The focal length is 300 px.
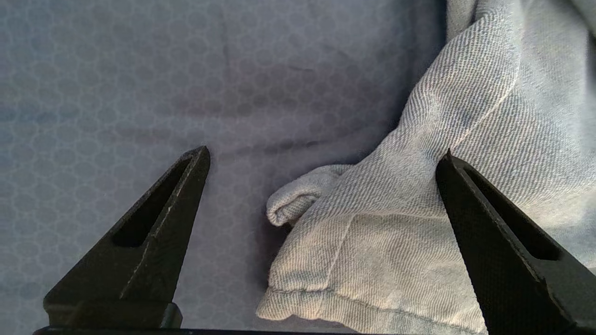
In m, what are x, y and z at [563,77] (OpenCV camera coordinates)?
(0.130, -0.047, 0.148)

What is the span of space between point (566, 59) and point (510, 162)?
0.077 meters

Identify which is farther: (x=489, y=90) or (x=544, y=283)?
(x=489, y=90)

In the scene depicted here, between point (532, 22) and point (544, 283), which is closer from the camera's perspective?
point (544, 283)

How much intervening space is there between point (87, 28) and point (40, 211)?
0.233 ft

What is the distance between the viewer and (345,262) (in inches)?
5.01

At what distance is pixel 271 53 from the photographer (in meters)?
0.128

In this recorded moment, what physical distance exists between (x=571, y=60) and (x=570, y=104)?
2.6 cm

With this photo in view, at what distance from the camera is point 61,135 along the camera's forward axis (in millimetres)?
113

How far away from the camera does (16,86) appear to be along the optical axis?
0.107 m

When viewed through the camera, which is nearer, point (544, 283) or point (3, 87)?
point (544, 283)

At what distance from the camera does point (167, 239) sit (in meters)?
0.084

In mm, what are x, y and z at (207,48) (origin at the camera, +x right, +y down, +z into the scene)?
(-37, -50, 121)

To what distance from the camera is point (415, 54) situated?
5.75 inches

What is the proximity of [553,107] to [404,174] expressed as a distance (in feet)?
0.282

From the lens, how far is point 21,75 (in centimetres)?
10.7

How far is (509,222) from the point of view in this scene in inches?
3.49

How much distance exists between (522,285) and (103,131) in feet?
0.473

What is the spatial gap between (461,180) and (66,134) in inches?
5.67

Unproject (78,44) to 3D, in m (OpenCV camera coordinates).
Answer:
(-0.081, -0.047, 0.110)

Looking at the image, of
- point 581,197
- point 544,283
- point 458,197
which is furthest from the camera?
point 581,197

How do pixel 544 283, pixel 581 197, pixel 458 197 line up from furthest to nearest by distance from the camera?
1. pixel 581 197
2. pixel 458 197
3. pixel 544 283

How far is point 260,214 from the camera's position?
5.32 inches
